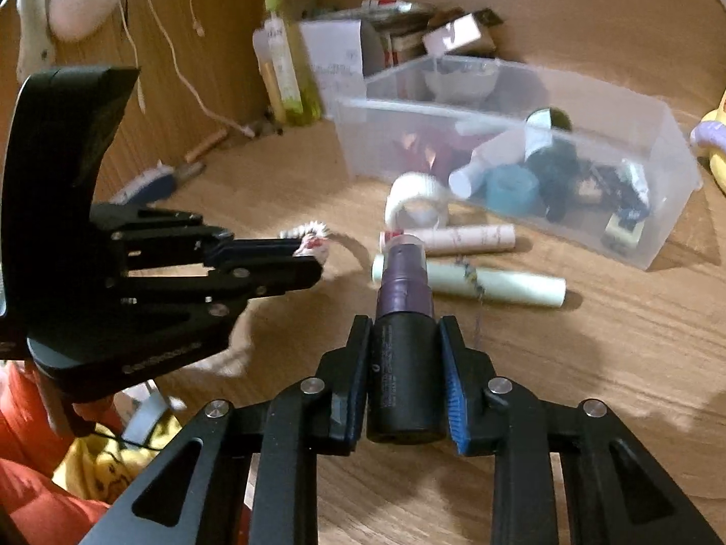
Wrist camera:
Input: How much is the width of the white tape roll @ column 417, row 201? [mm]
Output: 37 millimetres
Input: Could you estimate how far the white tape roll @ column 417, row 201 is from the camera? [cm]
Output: 18.8 centimetres
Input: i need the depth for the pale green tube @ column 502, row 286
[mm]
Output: 157 millimetres
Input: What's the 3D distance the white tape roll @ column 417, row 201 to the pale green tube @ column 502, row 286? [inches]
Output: 2.8 inches
